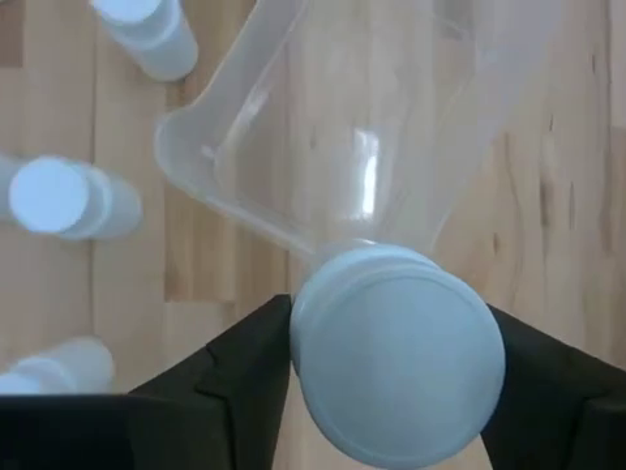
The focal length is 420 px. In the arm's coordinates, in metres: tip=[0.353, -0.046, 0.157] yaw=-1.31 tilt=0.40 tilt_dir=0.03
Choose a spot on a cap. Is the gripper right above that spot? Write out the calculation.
Cap: pixel (399, 350)
Where the gripper would land: (374, 310)
Gap right in the image ≈ -0.002 m
Gap up in the image ≈ -0.001 m
Image right, in the arm's axes = (cos(yaw), sin(yaw)) = (cos(-1.31), sin(-1.31)) = (0.258, -0.966)
Image up, in the arm's axes = (-sin(yaw), cos(yaw)) = (0.966, 0.258)
Move = gap right · image right + gap up · image up = -0.002 · (0.258, -0.966) + (-0.001) · (0.966, 0.258) = (-0.001, 0.002) m
Goal = tip + move = (0.353, -0.046) + (-0.001, 0.002) = (0.352, -0.044) m
Distance to move = √((-0.001)² + 0.002²) = 0.002 m
Lined up (within 0.02 m)? 0.002 < 0.02, so yes
